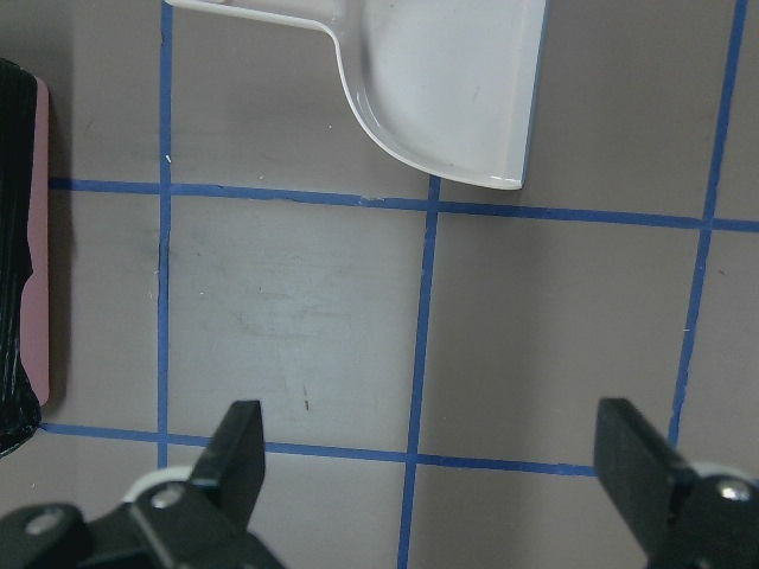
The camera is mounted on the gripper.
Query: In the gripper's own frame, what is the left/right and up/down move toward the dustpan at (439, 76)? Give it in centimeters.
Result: Move 2.3 cm right and 14.5 cm up.
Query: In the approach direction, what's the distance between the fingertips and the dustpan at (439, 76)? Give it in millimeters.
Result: Roughly 348 mm ahead of the tips.
